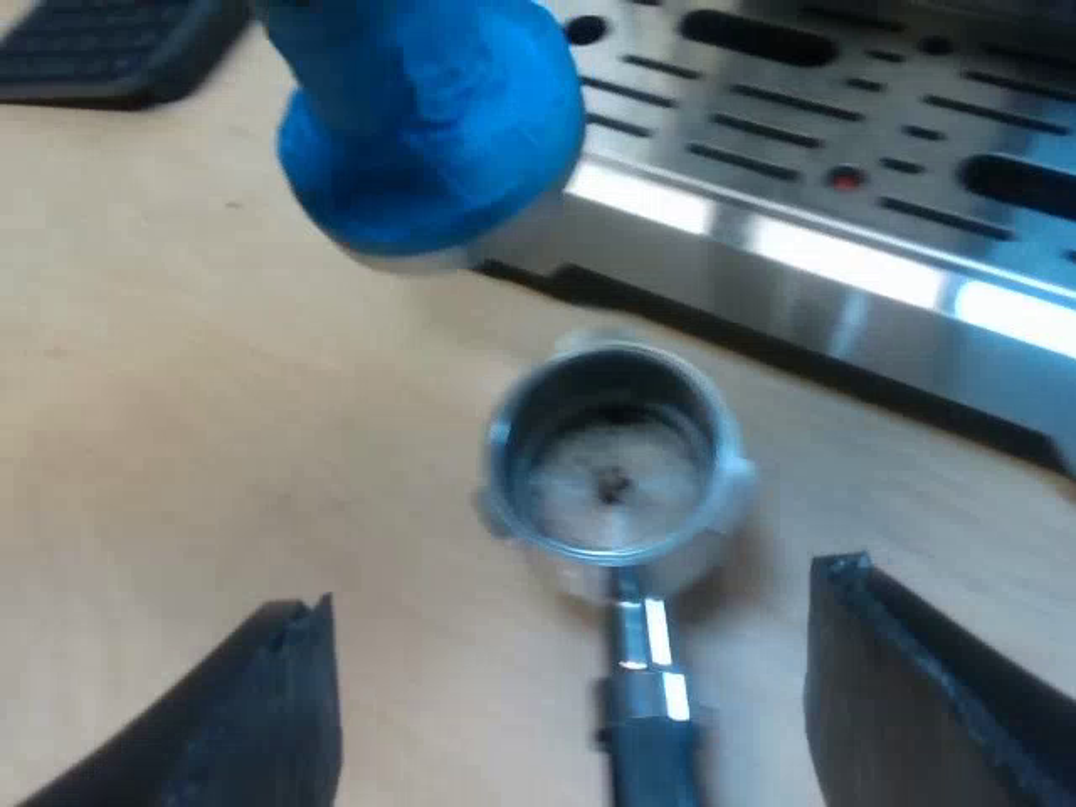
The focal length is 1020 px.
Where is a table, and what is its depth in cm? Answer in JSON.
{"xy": [202, 437], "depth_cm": 35.0}
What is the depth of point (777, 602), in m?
0.281
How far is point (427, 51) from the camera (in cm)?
14.2
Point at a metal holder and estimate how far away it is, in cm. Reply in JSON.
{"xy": [609, 463], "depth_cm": 26.2}
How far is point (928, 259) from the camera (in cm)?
27.3
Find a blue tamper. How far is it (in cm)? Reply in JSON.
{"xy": [429, 135], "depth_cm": 14.9}
